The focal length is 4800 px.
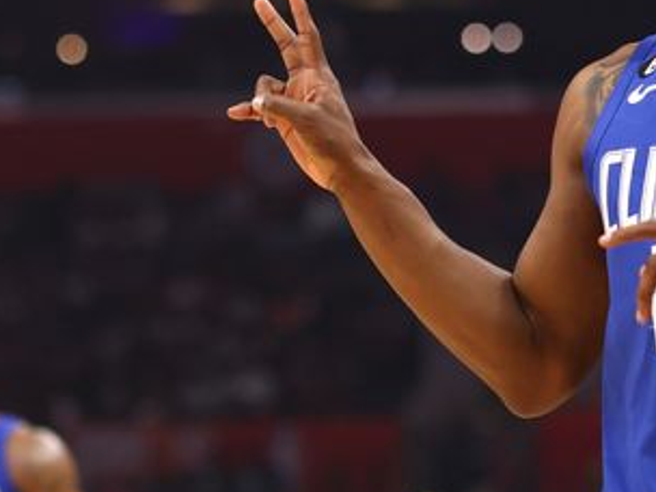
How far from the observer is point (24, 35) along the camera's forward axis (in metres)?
64.3

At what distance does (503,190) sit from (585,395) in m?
7.90

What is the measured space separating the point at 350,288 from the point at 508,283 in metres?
45.2

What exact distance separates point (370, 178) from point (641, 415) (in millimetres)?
806

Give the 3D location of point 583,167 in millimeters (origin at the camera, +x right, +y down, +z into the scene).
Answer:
(423, -130, 7945)

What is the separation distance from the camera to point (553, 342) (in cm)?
806

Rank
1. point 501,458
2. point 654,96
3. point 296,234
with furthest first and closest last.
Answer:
point 296,234, point 501,458, point 654,96

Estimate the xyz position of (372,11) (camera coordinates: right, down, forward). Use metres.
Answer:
(0.58, -3.07, 63.02)

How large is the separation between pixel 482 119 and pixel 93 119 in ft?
16.9

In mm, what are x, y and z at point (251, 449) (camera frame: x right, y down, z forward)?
(-746, 1988, 46883)

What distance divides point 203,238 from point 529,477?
42.0 feet

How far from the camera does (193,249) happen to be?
183ft

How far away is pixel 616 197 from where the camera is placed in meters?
7.55

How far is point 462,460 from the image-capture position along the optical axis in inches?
1752

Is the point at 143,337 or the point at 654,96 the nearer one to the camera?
the point at 654,96

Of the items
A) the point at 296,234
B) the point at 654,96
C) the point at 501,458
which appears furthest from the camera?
the point at 296,234

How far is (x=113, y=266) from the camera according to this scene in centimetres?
5577

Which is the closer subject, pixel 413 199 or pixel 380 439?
pixel 413 199

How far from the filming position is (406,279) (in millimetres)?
7958

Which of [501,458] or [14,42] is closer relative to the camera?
[501,458]

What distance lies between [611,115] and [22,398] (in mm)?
41825

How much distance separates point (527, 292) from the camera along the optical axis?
807 centimetres

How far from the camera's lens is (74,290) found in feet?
178
